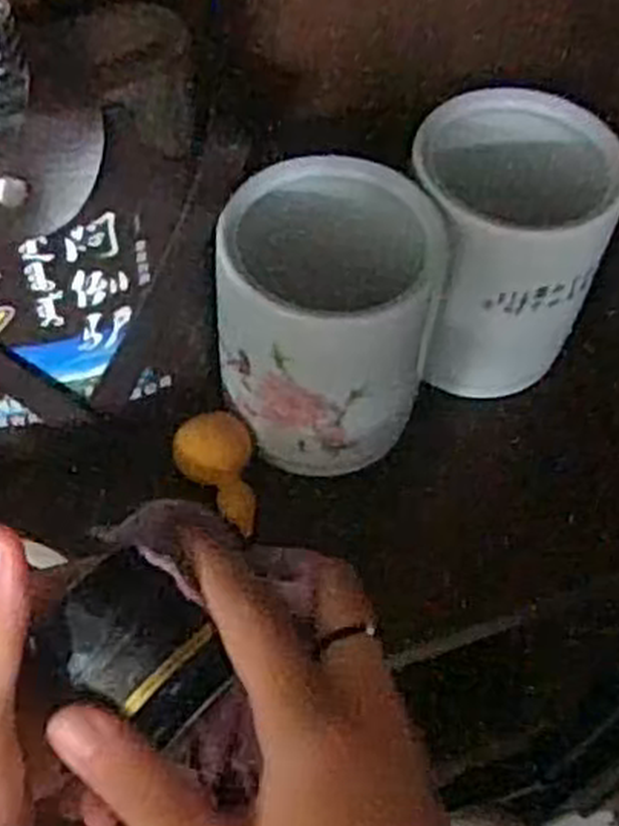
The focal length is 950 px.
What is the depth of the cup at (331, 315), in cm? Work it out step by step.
Edge pixels: (331, 156), (331, 477)
Physical span ≈ 14.7 cm
Span in the image = 477 − 156 = 321 px
Depth = focal length × physical span ÷ span in the image = 950 × 14.7 ÷ 321 = 43.5 cm
